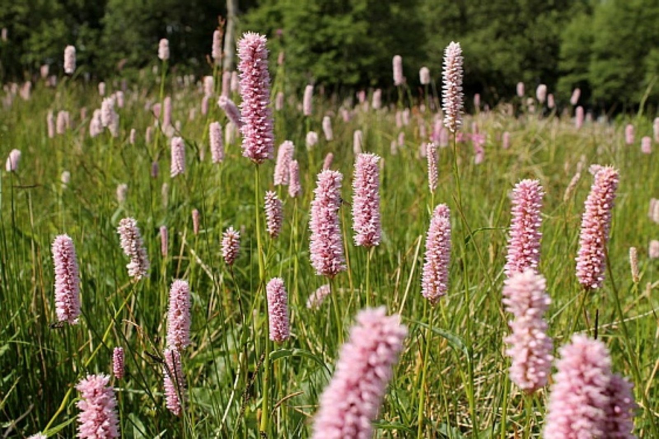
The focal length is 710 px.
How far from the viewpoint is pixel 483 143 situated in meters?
5.10

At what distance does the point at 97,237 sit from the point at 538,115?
535 centimetres

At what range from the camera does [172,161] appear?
7.63ft

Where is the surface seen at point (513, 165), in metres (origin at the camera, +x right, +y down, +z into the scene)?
(1.38, -0.41, 5.36)

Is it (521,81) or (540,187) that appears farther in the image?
(521,81)

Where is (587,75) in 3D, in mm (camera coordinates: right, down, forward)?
(13170, -7356, 36344)

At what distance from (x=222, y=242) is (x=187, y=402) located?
1.51 ft

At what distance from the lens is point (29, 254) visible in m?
2.65

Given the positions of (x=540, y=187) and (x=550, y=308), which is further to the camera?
(x=550, y=308)

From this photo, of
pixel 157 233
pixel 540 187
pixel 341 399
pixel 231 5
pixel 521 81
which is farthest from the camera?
pixel 521 81

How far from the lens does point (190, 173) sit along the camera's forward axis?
2.99 meters

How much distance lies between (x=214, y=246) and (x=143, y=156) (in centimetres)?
107

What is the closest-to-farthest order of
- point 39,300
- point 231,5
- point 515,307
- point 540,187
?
point 515,307 < point 540,187 < point 39,300 < point 231,5

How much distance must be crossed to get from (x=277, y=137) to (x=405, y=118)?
1016mm

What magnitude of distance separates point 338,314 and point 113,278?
120cm

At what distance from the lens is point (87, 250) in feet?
8.69

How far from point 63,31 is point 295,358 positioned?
1003 inches

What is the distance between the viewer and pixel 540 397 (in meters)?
2.06

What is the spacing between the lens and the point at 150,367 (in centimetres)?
202

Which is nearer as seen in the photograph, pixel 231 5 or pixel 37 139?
pixel 37 139

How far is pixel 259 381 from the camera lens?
1922mm

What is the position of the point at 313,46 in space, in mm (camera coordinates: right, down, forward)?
(-578, -6299, 26000)

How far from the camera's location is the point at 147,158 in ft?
12.7
